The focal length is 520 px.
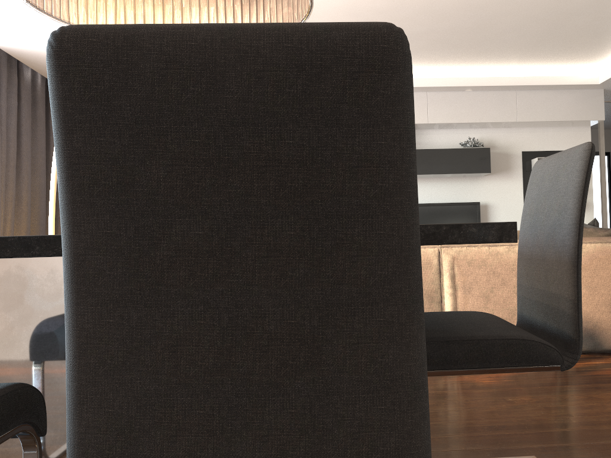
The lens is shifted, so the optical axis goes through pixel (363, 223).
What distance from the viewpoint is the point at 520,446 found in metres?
1.80

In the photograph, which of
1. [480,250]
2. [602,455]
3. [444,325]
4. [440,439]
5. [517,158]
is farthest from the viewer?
[517,158]

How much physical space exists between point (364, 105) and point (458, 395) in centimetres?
208

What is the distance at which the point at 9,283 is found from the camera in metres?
1.39

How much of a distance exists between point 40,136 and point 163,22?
4.99 m

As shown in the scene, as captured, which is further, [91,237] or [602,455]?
[602,455]

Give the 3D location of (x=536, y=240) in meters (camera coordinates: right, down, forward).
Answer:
(0.50, 0.05, 1.51)

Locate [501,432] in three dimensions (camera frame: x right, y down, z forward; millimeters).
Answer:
(506, 766, 1925)

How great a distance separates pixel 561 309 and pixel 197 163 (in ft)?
3.54

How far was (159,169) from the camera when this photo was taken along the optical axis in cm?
54

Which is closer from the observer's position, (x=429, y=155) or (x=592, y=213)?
(x=429, y=155)

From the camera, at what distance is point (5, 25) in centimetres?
423

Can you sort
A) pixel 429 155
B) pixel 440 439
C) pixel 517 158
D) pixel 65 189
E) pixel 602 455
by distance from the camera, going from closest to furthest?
pixel 65 189 < pixel 602 455 < pixel 440 439 < pixel 429 155 < pixel 517 158

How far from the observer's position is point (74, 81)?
521mm

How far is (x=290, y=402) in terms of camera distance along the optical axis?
57 cm

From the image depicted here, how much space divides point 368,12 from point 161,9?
11.1 ft

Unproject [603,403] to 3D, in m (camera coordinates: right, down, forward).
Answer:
(1.01, 0.76, 2.21)

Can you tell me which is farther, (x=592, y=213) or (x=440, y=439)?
(x=592, y=213)

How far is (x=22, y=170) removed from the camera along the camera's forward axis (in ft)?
17.6

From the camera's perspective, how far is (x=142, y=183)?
54cm

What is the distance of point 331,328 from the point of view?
57cm

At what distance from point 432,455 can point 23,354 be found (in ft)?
4.13

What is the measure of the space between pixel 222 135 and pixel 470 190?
6637 millimetres
